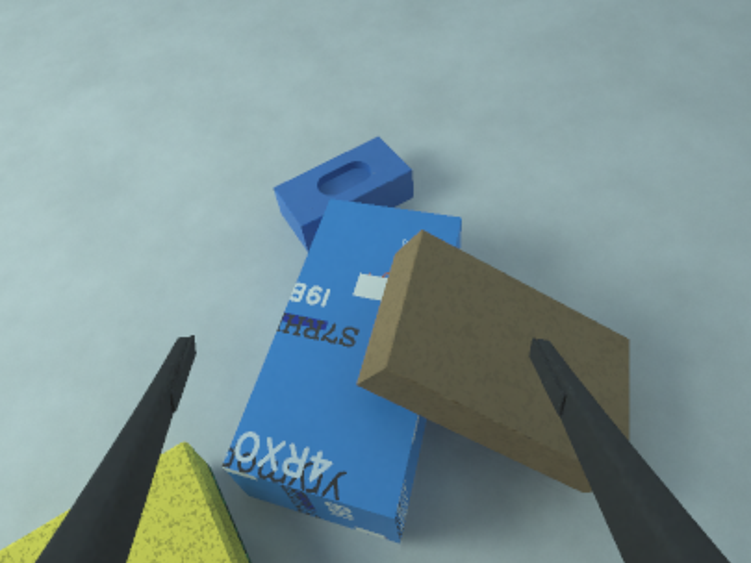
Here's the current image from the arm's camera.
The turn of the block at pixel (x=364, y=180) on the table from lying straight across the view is 32°.
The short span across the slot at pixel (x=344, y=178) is 0.7 in.
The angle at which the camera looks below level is 56°.
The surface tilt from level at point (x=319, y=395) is 0°.
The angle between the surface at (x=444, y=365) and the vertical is 59°.
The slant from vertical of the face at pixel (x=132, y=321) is 90°.
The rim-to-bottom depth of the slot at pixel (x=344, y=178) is 0.2 in.
